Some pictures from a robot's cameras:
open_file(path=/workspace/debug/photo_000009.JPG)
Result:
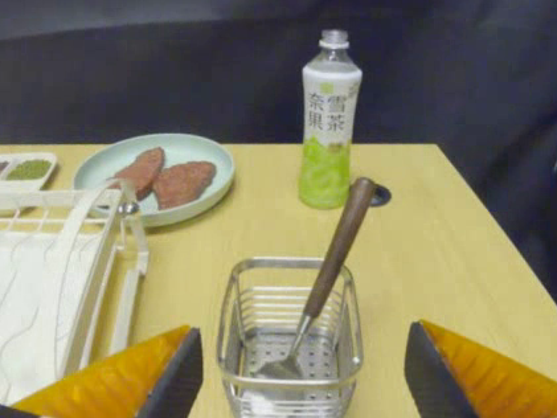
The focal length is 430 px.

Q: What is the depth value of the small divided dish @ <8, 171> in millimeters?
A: Around 539 millimeters.
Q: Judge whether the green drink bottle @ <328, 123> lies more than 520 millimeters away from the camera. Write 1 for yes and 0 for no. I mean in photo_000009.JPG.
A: 0
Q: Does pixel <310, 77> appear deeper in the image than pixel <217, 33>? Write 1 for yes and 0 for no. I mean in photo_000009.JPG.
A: 0
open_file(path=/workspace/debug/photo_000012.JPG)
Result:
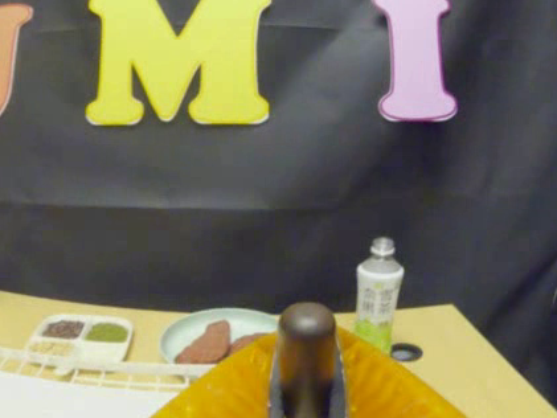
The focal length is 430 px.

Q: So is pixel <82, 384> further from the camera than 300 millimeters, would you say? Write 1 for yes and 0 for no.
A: 1
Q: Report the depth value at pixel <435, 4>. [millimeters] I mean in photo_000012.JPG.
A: Around 707 millimeters.
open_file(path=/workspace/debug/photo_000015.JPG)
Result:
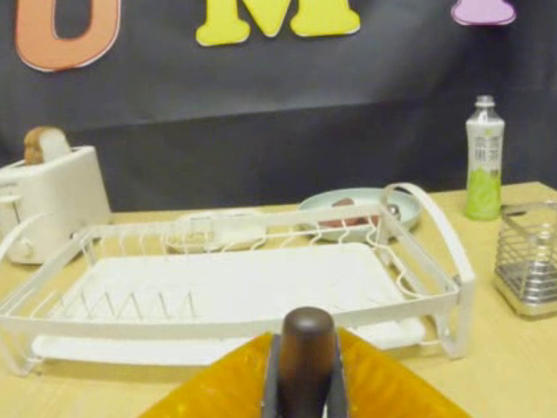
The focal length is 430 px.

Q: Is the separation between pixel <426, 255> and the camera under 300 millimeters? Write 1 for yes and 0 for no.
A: 0
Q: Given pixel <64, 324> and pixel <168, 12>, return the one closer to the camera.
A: Pixel <64, 324>.
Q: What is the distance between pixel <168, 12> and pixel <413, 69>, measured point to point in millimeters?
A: Around 530 millimeters.
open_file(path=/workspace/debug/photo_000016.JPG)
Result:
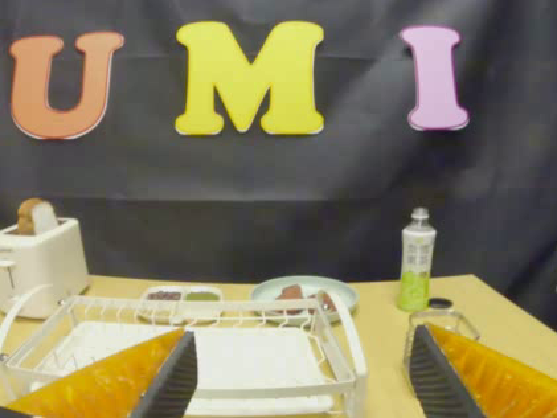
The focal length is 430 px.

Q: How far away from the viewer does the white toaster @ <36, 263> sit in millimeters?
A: Around 611 millimeters.
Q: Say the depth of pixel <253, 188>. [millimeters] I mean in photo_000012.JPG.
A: Around 773 millimeters.
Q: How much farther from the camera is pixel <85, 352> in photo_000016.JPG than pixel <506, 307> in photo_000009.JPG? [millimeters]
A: 190 millimeters.
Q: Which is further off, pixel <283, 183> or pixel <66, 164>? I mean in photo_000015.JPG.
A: Pixel <283, 183>.
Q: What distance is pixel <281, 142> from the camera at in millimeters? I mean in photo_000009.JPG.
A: Around 716 millimeters.
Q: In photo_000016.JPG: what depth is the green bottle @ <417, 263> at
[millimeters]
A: Around 717 millimeters.
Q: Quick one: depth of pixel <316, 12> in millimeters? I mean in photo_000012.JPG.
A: Around 707 millimeters.
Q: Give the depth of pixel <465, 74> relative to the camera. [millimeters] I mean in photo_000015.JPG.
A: Around 810 millimeters.
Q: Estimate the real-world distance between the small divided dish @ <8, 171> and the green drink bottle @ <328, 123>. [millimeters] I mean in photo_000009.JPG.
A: Around 472 millimeters.
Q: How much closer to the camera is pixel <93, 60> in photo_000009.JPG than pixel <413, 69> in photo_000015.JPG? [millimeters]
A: 198 millimeters.
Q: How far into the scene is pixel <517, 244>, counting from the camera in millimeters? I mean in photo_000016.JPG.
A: Around 999 millimeters.
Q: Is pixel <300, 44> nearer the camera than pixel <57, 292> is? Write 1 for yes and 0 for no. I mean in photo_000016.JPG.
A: 0
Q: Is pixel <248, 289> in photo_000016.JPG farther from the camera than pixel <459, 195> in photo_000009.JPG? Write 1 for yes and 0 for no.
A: 1
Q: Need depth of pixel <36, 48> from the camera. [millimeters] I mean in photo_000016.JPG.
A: Around 873 millimeters.
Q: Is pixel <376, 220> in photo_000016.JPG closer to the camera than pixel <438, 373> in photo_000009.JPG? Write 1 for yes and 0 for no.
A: 0
